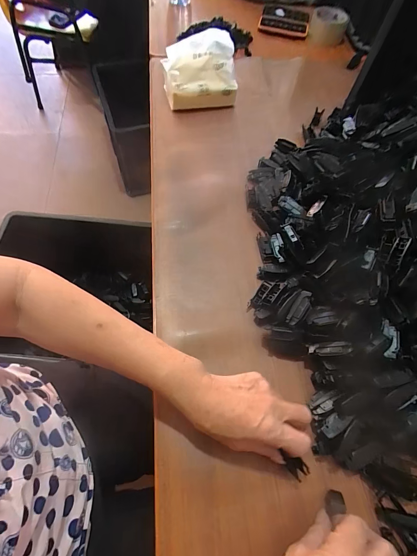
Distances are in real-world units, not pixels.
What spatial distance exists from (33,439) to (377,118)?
70.2 centimetres

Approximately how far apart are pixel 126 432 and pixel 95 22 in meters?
1.55

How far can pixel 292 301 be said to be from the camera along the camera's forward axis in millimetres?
374

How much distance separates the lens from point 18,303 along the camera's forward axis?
274 mm

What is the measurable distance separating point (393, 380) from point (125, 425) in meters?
0.35

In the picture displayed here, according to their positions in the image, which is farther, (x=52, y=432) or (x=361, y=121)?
(x=361, y=121)

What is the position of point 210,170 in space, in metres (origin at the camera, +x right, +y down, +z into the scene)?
(0.003, -0.196, 0.540)

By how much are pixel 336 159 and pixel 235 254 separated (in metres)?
0.25

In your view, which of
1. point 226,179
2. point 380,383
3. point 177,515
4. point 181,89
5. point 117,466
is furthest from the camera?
point 181,89

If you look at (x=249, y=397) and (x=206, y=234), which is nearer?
(x=249, y=397)

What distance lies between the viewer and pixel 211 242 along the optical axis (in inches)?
17.70

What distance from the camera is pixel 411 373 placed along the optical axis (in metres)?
0.32

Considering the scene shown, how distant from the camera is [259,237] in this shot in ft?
1.50

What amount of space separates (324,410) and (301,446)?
0.07 metres

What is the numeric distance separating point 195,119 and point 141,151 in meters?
0.41

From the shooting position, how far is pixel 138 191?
47.37 inches

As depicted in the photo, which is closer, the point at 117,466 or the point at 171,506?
the point at 171,506

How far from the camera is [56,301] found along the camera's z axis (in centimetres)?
27.9

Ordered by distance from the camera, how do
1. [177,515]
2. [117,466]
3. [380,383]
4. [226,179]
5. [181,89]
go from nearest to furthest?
[177,515] < [380,383] < [117,466] < [226,179] < [181,89]

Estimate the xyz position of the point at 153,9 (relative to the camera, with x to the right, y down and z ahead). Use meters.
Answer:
(-0.157, -0.766, 0.858)

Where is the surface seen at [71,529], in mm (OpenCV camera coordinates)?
(-162, 298, 326)

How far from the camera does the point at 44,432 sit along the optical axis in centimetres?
32.5

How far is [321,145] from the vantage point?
54.4 cm
